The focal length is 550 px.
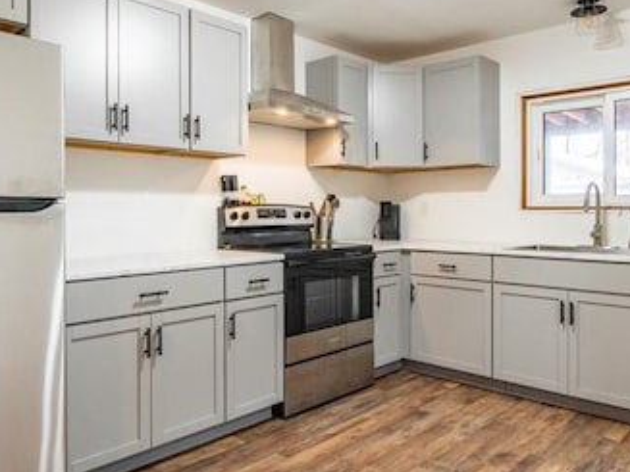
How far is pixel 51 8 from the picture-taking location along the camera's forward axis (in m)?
2.46

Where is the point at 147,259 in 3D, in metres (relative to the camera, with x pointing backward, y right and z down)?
(-2.86, -0.82, 0.11)

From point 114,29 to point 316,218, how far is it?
6.03 feet

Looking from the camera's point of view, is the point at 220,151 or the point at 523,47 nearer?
the point at 220,151

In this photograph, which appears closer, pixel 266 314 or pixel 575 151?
pixel 266 314

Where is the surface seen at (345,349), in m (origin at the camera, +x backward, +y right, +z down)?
(-3.35, 0.20, 0.68)

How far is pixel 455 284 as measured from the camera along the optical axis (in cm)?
350

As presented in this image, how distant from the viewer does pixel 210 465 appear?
2.56 meters

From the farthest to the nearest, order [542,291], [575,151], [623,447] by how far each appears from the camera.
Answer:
1. [575,151]
2. [542,291]
3. [623,447]

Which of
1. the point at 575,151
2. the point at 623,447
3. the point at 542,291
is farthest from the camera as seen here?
the point at 575,151

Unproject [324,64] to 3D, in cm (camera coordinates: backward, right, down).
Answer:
(-384, 8, -120)

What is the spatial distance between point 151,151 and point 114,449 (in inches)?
59.6

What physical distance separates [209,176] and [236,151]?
0.36 m

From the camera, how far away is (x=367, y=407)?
3174 millimetres

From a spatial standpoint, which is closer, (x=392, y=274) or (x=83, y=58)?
(x=83, y=58)

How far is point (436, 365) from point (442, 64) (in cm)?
212

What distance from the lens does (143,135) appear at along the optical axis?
282 cm

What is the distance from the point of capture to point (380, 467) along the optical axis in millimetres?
2447

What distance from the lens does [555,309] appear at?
119 inches

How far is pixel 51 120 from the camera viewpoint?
6.51 feet

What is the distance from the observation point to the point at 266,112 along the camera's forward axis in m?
3.38

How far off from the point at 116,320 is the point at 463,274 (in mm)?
2052

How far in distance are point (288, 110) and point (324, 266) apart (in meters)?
0.96
